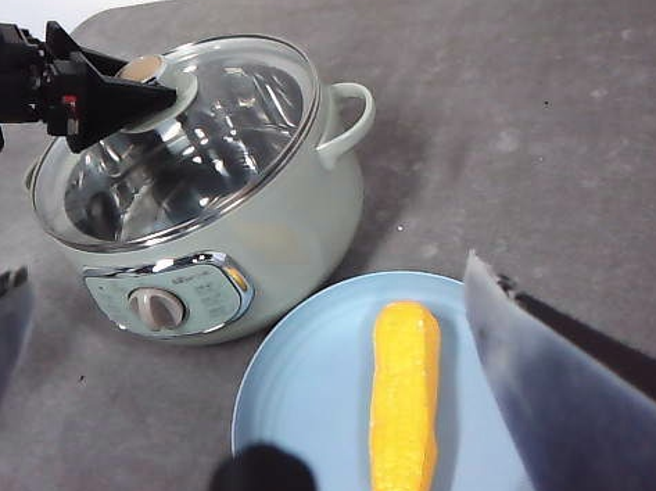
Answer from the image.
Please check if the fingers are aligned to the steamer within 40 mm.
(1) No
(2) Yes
(1)
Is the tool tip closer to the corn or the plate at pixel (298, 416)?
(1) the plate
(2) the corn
(2)
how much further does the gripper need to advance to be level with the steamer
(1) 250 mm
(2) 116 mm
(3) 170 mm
(1)
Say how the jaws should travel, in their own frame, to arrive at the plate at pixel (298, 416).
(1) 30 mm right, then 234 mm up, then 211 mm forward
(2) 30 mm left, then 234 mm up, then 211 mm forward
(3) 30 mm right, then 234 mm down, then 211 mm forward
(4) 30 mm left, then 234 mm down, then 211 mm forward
(3)
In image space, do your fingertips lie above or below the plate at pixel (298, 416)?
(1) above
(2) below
(1)
